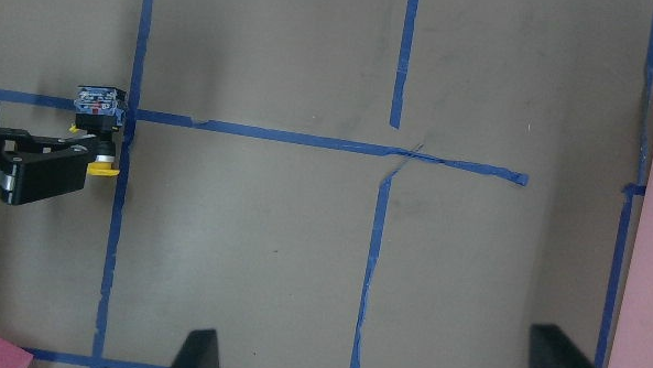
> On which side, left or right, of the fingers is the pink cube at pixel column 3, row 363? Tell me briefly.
Left, I think.
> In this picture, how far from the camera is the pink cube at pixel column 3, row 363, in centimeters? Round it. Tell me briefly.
I'd say 45 cm.
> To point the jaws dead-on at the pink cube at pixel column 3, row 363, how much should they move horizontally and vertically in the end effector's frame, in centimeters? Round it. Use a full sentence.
It's 30 cm to the left and 15 cm down in the gripper's frame.
